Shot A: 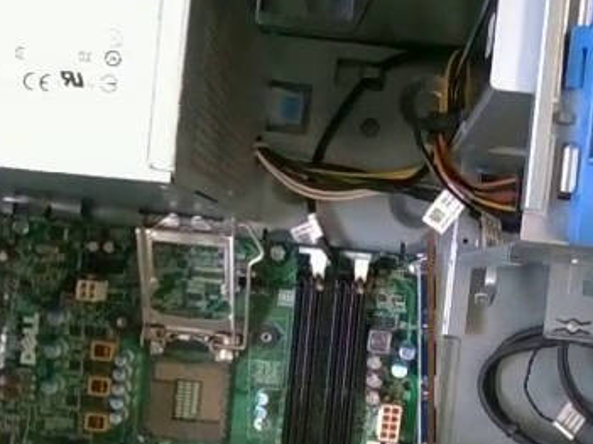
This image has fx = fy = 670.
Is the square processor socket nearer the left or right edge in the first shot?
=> left
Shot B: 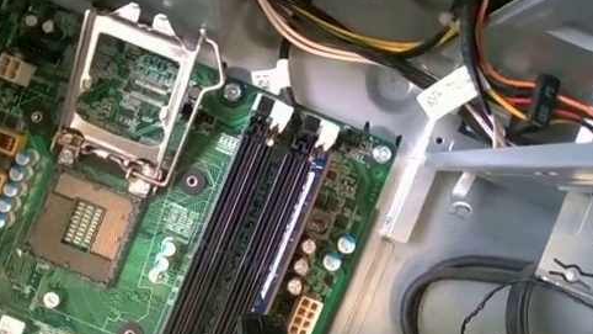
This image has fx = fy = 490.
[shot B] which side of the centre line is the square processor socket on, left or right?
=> left
